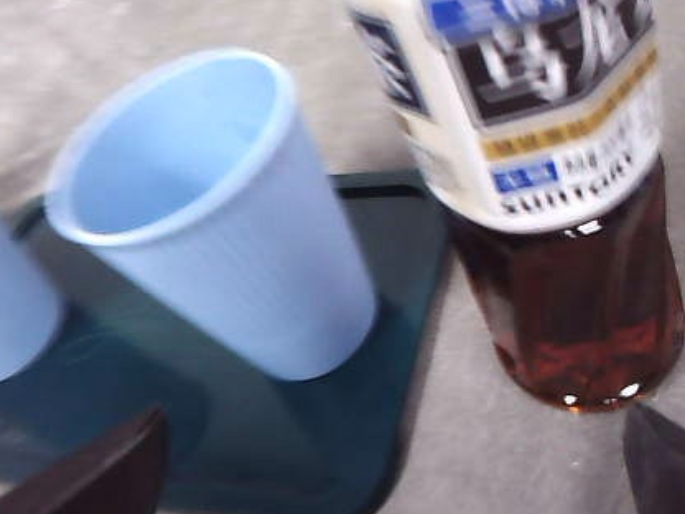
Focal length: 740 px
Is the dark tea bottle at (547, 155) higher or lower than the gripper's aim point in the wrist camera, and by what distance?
I'd say 34 mm up.
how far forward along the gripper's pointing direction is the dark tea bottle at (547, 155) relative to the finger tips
51 mm.
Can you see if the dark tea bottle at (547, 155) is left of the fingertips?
no
